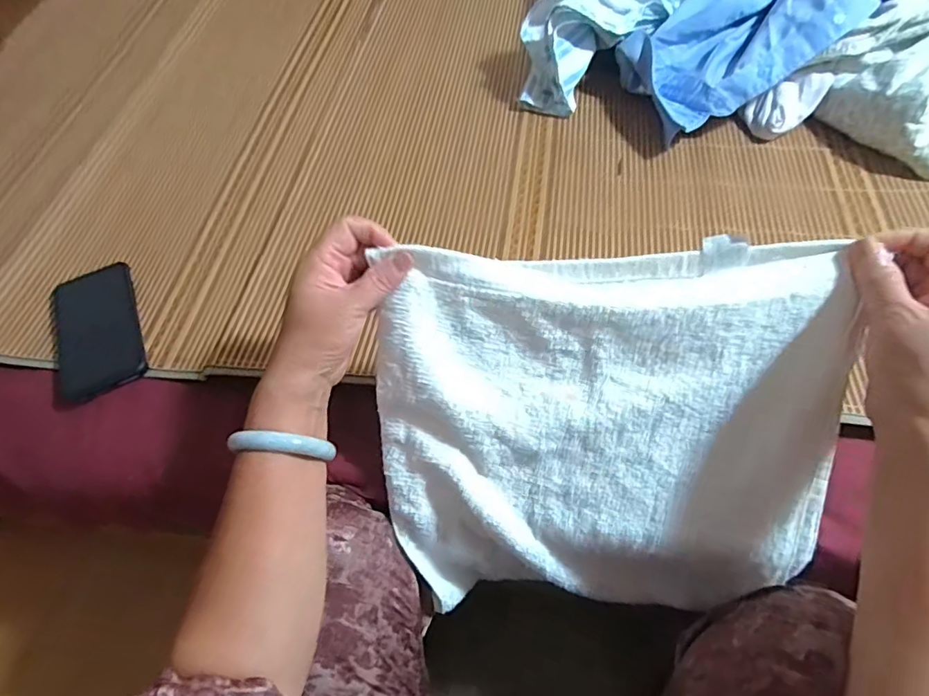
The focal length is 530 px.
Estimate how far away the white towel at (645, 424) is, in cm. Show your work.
Opposite edges: (379, 424), (840, 424)
Actual size parallel to the image plane ≈ 37.2 cm
Size in pixels = 840 − 379 = 461 px
Distance = focal length × actual size ÷ size in pixels = 530 × 37.2 ÷ 461 = 42.8 cm
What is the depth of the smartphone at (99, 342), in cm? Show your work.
Opposite edges: (99, 268), (99, 395)
Actual size parallel to the image plane ≈ 13.1 cm
Size in pixels = 395 − 268 = 127 px
Distance = focal length × actual size ÷ size in pixels = 530 × 13.1 ÷ 127 = 54.7 cm
